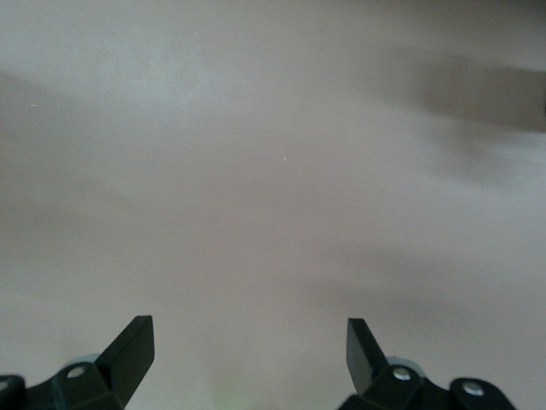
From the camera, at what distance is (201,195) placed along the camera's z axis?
0.594 meters

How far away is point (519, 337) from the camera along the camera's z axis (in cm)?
61.5

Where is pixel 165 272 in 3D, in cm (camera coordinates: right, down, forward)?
(-20.6, 12.4, 62.2)

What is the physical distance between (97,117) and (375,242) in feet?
1.778

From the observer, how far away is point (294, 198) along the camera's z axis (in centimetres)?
58.8

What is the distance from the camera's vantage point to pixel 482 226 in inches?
22.94

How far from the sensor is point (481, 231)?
58.4 centimetres

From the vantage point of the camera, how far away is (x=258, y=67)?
552 millimetres

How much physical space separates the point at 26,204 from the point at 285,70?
53.4 cm

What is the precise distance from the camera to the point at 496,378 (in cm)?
63.0

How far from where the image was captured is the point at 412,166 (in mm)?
570

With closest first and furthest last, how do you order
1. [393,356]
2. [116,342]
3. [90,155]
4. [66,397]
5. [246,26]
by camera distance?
[66,397]
[116,342]
[246,26]
[90,155]
[393,356]

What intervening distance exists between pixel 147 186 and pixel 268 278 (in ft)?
0.909

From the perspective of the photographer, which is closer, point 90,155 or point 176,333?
point 90,155

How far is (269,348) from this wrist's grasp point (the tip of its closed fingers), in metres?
0.523

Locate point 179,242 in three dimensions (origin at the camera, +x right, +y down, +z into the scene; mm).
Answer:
(-177, 66, 611)

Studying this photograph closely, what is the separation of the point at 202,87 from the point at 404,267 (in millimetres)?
480

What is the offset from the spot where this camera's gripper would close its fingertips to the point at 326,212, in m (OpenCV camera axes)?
(0.102, -0.049, 0.426)

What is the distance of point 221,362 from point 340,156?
45.9 centimetres

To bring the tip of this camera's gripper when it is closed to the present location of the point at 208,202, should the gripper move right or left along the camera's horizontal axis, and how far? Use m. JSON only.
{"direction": "left", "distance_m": 0.109}

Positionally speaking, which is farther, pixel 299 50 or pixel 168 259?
pixel 168 259

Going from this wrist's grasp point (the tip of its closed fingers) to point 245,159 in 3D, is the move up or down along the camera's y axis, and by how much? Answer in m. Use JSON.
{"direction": "up", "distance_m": 0.142}

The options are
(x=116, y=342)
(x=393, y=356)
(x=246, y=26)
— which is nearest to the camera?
(x=116, y=342)

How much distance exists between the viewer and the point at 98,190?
1.968 ft

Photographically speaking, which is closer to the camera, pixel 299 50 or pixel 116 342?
pixel 116 342

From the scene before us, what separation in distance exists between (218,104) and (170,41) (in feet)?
0.429

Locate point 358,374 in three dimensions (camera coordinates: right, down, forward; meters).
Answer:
(0.032, 0.064, 0.126)
